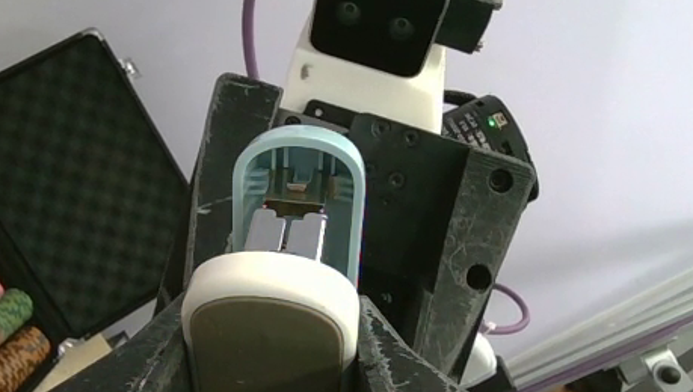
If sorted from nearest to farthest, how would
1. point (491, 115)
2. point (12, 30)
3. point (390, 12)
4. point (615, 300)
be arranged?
point (390, 12) < point (491, 115) < point (12, 30) < point (615, 300)

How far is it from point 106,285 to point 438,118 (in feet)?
1.948

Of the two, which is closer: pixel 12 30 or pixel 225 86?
pixel 225 86

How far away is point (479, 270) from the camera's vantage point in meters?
0.202

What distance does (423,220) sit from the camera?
0.722 feet

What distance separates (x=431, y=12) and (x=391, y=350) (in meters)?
0.140

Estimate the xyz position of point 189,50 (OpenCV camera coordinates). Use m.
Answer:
(-0.190, -0.176, 0.774)

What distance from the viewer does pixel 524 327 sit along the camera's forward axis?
0.886m

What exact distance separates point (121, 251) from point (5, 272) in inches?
4.85

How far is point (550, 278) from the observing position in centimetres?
89.3

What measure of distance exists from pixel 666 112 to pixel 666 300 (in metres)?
0.247

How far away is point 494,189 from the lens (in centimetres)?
21.1

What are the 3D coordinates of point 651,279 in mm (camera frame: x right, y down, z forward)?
(413, 114, 898)

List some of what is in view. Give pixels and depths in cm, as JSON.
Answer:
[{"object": "metal staple rail", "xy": [304, 235], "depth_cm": 12.8}]

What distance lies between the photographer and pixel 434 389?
0.294 ft

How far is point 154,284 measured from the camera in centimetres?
74.4

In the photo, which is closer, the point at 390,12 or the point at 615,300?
the point at 390,12

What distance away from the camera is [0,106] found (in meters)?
0.678
